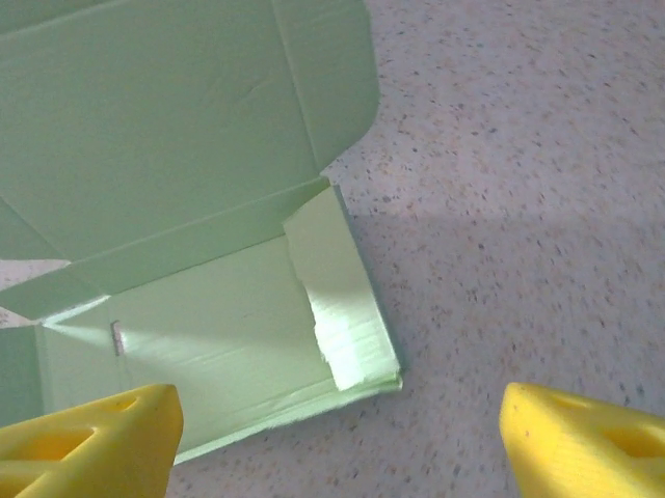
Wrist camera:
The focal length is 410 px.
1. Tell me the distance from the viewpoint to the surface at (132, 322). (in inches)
The camera is 9.4in from the surface at (132, 322).
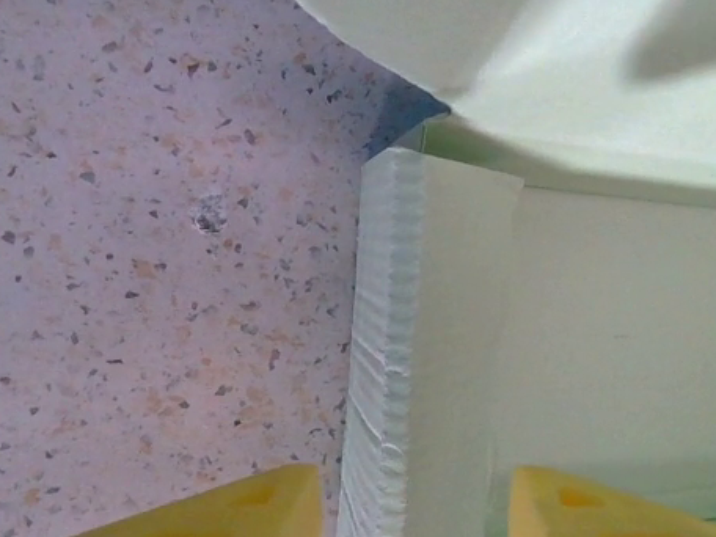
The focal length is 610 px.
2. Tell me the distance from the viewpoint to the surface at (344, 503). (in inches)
The camera is 5.8in from the surface at (344, 503).
